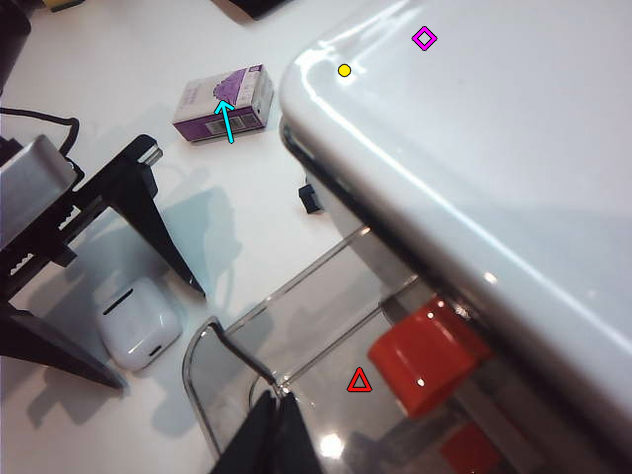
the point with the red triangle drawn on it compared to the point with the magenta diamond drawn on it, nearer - The point with the magenta diamond drawn on it.
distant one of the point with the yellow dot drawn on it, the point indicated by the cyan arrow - The point indicated by the cyan arrow.
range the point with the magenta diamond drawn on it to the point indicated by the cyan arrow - 11.3 inches.
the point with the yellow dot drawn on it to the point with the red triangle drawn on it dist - 6.4 inches.
